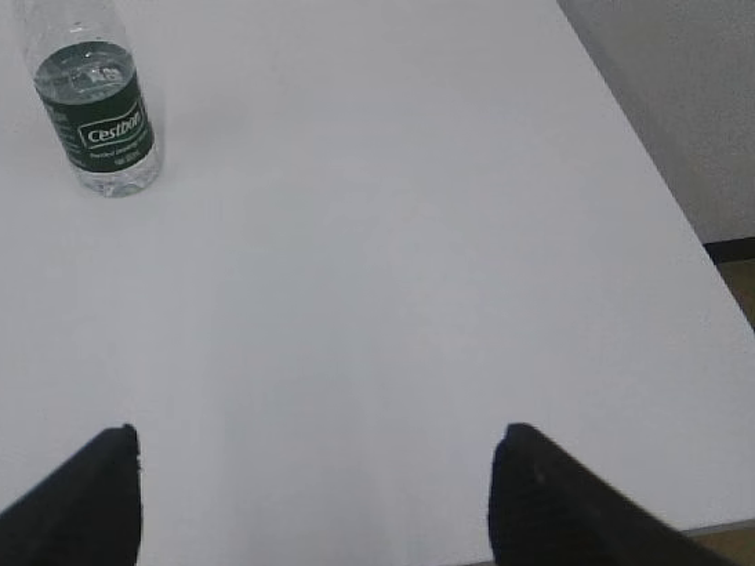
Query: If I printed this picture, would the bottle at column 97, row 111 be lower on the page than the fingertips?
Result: No.
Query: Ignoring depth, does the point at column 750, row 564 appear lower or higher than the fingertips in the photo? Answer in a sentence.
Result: The point at column 750, row 564 is lower in the photo.
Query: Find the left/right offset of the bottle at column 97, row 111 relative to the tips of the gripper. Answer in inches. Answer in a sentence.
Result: For the fingers to line up with the bottle at column 97, row 111, the hand should shift 4.6 inches left.
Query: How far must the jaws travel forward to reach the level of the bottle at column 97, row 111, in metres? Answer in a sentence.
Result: The forward offset of the bottle at column 97, row 111 from the gripper's fingertips along the approach axis is 0.304 metres.
